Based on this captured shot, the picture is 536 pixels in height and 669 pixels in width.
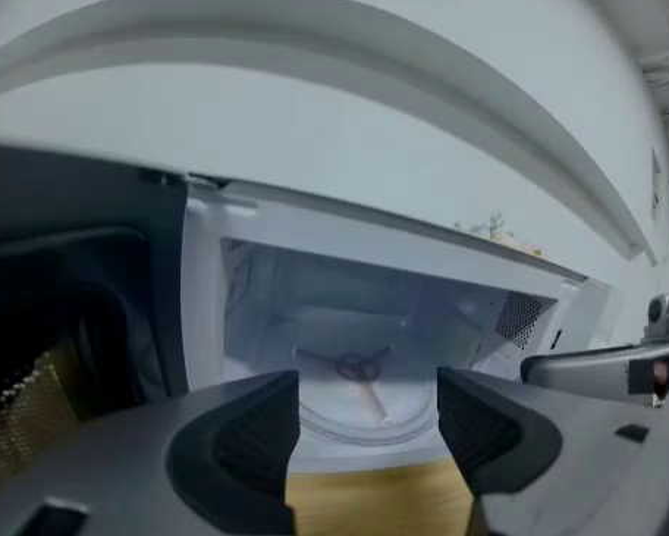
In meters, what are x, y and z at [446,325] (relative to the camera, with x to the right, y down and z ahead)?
(0.177, 0.093, 0.319)

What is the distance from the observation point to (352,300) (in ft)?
1.38

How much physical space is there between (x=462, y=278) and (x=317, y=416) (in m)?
0.19

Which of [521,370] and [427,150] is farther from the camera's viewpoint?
[427,150]

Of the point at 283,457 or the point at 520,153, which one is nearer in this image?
the point at 283,457

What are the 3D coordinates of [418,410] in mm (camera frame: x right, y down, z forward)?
(95, 169, 222)

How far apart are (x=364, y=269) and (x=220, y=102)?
0.56 meters

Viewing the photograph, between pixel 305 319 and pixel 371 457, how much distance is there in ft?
0.83

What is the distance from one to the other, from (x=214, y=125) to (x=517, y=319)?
2.374ft

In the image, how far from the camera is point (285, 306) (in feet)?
1.31

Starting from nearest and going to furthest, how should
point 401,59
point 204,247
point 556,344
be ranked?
point 204,247, point 556,344, point 401,59

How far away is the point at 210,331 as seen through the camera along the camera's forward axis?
0.12m

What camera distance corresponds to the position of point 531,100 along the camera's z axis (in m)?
0.40

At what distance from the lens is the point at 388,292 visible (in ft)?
1.37

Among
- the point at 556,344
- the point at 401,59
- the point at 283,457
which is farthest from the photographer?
the point at 401,59

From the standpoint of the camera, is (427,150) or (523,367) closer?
(523,367)

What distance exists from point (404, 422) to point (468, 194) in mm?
653

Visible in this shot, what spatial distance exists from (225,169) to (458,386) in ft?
2.03

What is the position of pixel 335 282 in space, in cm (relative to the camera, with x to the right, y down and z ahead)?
(0.1, 2.7, 40.8)

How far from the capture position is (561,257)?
69.8 cm

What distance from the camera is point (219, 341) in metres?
0.13

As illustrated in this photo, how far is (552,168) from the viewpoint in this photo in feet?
1.98

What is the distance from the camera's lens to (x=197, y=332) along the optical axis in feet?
0.38
